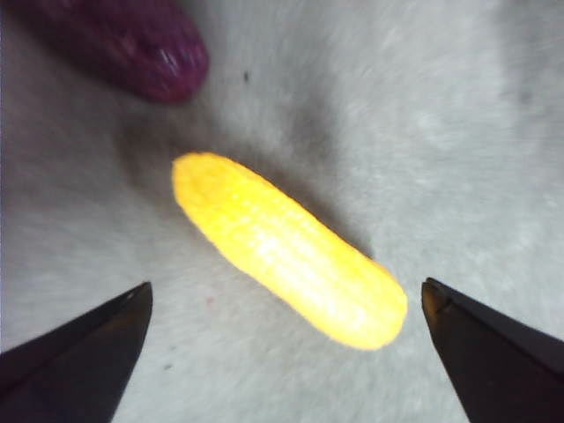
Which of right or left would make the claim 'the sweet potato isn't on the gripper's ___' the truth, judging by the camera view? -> right
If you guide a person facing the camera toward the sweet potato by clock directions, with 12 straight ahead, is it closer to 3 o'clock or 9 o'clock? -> 3 o'clock
